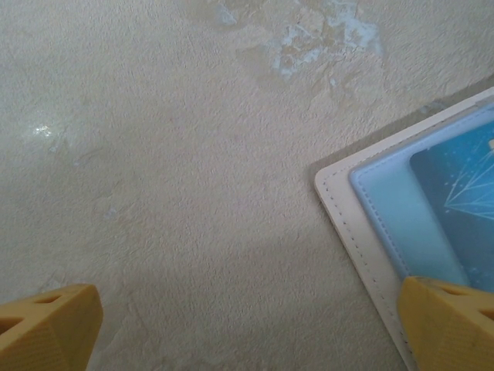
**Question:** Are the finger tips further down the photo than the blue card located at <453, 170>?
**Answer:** yes

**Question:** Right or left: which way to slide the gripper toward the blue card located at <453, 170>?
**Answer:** right

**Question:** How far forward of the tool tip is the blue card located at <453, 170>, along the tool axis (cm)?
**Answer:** 2.0cm

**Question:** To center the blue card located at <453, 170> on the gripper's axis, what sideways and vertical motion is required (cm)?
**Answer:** 6.7cm right and 3.3cm up

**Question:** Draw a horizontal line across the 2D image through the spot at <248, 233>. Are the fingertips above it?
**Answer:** no

